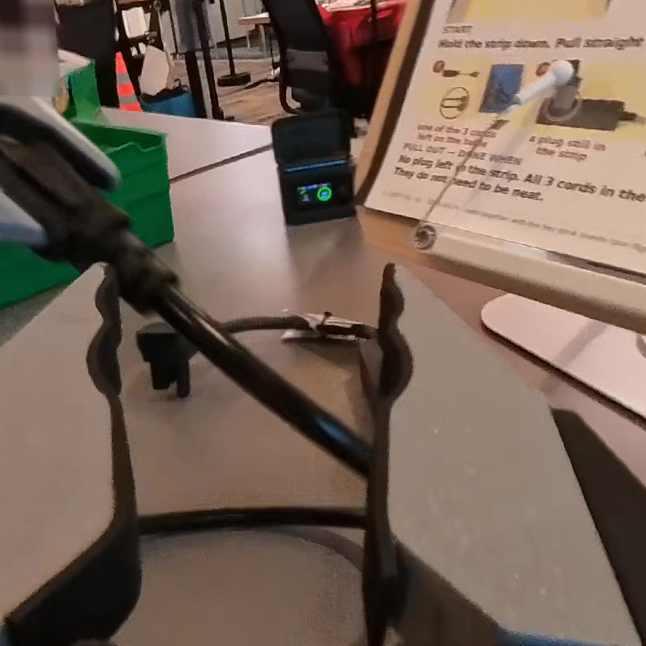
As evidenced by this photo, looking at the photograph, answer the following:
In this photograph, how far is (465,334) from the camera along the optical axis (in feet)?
0.367

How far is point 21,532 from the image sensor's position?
0.068m

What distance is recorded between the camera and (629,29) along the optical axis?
271 mm

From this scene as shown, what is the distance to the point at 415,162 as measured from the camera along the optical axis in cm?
33.4

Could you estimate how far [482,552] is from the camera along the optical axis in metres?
0.073

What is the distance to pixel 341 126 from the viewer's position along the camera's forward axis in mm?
614

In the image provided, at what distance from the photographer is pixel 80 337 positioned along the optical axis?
10.1 centimetres

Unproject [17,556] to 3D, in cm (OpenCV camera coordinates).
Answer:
(-3.5, 2.6, 6.5)

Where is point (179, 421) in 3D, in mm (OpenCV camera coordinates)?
(-84, 56, 345)

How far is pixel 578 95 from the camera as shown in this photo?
0.926 feet

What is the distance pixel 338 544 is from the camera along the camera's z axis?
26.5cm
